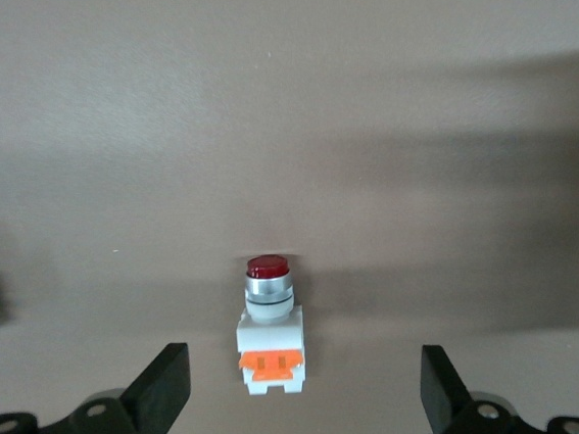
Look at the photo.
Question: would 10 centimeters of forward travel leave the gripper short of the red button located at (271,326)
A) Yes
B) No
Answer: B)

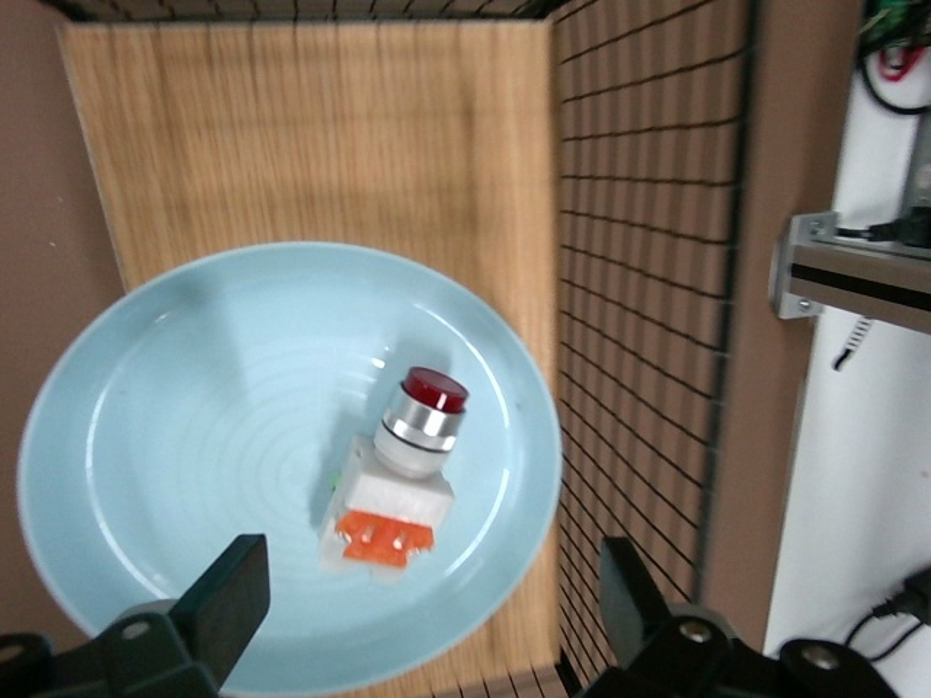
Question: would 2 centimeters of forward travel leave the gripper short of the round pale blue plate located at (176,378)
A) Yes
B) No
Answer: A)

